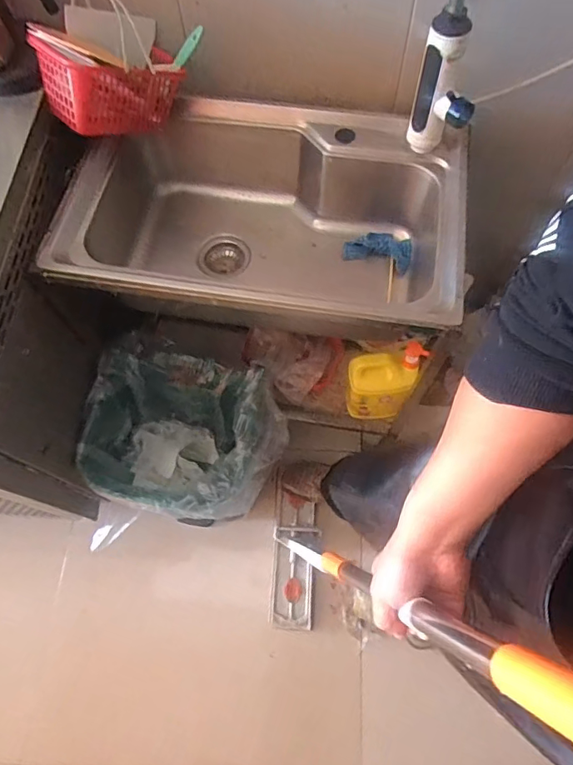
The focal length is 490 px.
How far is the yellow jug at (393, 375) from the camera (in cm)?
106.5
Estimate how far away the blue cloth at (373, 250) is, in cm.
101.9
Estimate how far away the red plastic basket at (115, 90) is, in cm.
83.6
